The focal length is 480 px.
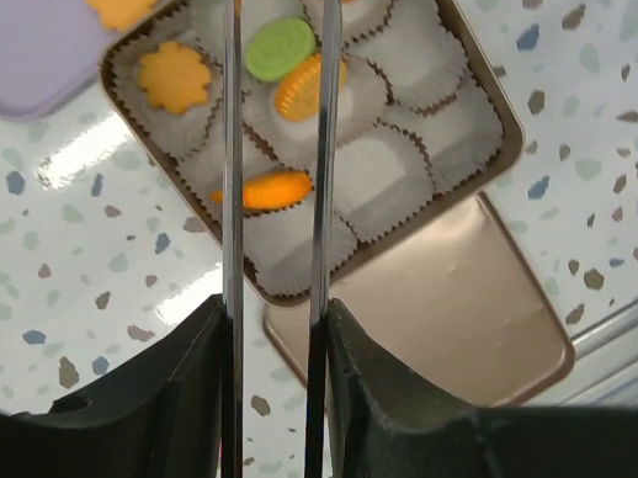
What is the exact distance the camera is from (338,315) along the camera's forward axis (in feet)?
0.399

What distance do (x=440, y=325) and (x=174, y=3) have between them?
0.283 meters

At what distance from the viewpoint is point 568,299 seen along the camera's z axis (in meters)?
0.377

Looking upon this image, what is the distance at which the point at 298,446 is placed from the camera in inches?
15.46

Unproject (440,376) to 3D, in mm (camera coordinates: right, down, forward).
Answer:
(95, 107, 382)

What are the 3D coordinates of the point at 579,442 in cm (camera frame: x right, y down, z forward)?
(1.8, 1.4, 3.3)

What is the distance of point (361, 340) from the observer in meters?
0.106

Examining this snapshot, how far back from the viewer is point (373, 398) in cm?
7.3

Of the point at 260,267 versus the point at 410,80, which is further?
the point at 260,267

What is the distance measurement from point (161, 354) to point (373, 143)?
25.3 centimetres

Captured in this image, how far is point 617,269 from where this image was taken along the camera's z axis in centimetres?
37.3

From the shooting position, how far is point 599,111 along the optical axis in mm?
336

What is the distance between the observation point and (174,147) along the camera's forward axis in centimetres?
29.8

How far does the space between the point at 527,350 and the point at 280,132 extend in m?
0.255

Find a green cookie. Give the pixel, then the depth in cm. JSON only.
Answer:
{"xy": [278, 48], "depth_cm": 27.7}

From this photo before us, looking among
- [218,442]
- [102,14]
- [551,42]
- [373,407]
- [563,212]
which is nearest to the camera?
[373,407]

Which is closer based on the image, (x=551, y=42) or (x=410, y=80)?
(x=410, y=80)

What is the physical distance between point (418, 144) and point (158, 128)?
16.3 centimetres
